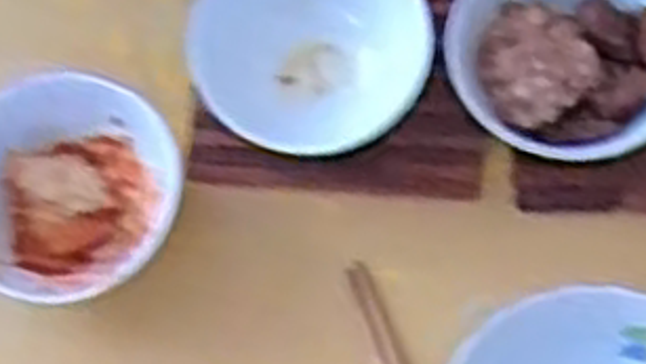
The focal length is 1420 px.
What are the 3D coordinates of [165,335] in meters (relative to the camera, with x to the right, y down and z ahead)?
(-0.077, 0.074, 0.687)

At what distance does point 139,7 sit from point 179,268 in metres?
0.139

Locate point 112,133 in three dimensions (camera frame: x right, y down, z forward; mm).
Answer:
(-103, -24, 694)

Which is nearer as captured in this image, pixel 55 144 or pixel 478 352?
pixel 478 352

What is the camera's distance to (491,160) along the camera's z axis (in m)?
0.703

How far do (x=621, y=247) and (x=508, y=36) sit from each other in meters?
0.117

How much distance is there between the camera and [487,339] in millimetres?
638

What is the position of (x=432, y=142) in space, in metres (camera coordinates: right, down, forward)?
(0.055, -0.020, 0.711)

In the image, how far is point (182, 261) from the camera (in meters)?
0.697

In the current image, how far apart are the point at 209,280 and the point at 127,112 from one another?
0.091m

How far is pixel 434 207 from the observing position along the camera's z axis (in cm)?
70.1

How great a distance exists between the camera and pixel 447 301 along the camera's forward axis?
2.250ft

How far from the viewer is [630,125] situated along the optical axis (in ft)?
2.171

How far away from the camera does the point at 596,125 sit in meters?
0.663

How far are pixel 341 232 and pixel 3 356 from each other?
0.176 m

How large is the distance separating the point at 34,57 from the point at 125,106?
0.252 feet

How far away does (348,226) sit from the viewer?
27.44 inches

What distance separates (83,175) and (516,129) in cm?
21.1

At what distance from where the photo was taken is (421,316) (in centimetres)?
68.3
